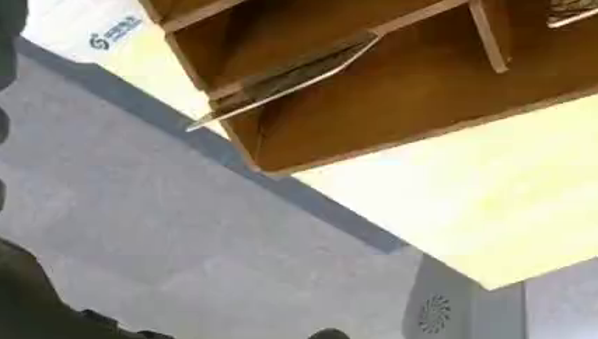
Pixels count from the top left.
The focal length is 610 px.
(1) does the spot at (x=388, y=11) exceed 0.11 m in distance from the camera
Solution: Yes
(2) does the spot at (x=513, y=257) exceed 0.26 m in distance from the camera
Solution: Yes
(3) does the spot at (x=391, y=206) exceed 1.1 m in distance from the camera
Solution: No
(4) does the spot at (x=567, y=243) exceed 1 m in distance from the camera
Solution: No
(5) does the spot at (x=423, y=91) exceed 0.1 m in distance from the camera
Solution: Yes
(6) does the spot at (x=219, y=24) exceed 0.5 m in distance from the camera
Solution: No
